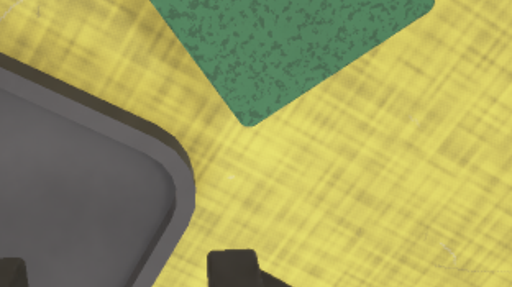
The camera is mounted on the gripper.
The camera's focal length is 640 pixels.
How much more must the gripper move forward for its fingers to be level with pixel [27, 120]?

Approximately 11.3 centimeters.

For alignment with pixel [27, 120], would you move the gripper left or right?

Left.

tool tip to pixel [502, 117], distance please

Approximately 17.6 centimeters.

